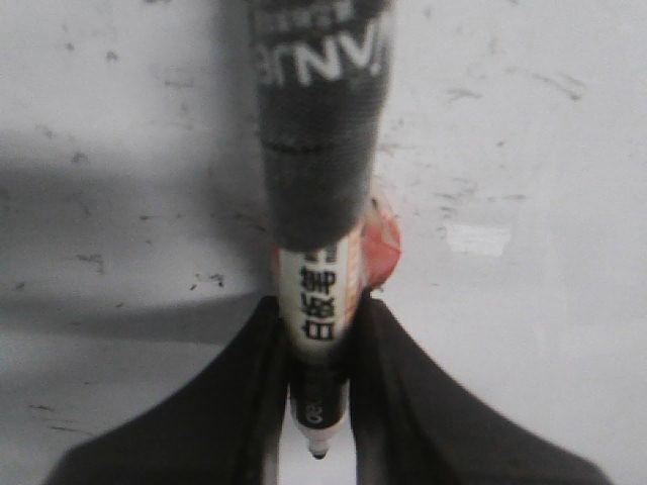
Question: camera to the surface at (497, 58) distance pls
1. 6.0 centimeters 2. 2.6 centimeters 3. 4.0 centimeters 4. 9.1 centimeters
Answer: 4

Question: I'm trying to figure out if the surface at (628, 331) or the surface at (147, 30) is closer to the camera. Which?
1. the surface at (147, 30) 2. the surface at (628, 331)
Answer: 1

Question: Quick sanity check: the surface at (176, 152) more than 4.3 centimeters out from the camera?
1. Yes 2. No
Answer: 1

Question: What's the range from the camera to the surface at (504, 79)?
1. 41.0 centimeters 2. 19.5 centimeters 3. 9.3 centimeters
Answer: 3

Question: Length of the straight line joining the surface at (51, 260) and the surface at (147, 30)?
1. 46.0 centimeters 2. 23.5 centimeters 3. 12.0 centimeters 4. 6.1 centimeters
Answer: 4

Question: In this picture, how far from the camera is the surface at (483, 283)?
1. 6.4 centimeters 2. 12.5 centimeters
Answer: 2

